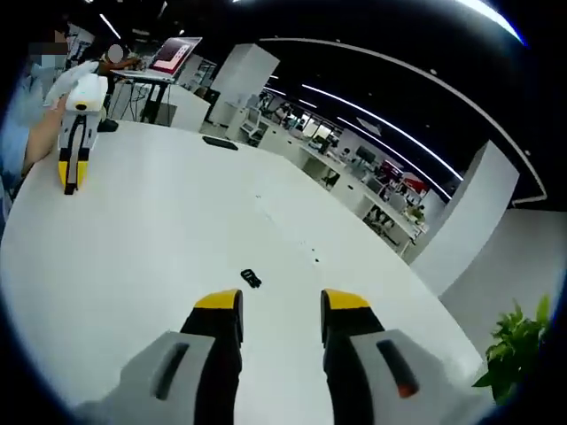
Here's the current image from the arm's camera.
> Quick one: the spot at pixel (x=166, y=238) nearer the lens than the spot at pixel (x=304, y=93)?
Yep.
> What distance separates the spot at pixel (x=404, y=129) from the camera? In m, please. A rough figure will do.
3.1
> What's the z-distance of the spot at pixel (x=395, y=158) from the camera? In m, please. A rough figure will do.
3.8
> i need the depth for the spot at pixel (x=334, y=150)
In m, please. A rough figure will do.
4.0
